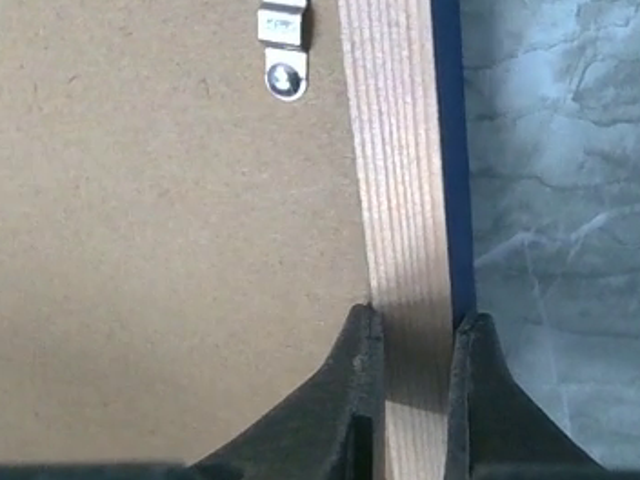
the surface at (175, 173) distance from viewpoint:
16.1 centimetres
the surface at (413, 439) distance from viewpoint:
8.6 centimetres
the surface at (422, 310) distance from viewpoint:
13.8 centimetres
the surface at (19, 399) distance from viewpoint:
20.6 centimetres
